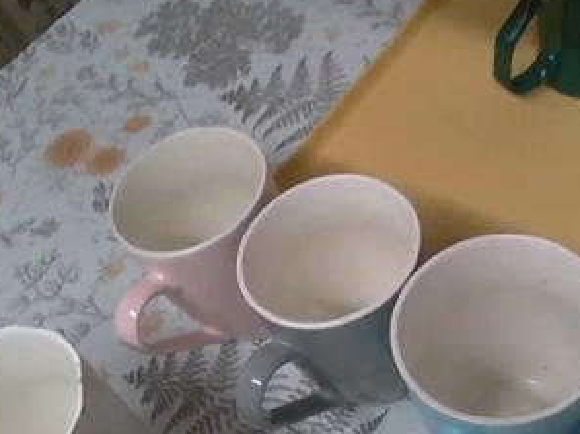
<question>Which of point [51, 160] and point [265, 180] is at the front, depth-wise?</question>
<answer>point [265, 180]</answer>
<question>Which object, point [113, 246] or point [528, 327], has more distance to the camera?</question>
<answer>point [113, 246]</answer>
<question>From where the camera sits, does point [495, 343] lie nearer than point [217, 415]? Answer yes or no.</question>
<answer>yes</answer>
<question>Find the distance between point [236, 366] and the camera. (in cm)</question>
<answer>42.3</answer>
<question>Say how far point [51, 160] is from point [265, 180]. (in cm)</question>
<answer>28.5</answer>
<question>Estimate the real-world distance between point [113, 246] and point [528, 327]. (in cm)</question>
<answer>29.4</answer>
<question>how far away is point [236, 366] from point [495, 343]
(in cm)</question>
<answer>15.6</answer>
